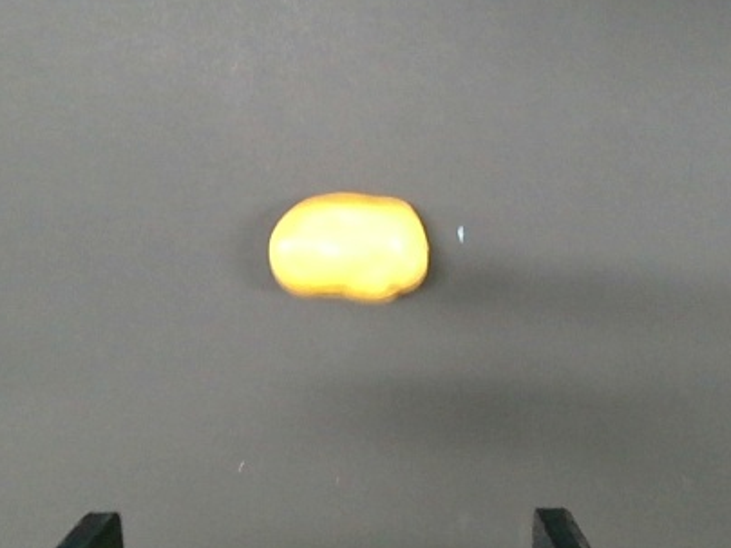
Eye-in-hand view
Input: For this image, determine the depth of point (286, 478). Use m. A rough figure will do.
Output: 0.48m
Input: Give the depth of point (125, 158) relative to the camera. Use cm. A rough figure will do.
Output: 44cm
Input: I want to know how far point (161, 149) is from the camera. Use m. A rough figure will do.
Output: 0.43m
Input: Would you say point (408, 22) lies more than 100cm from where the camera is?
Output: No
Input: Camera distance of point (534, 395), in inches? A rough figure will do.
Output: 18in
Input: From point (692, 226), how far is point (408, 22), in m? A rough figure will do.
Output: 0.21m
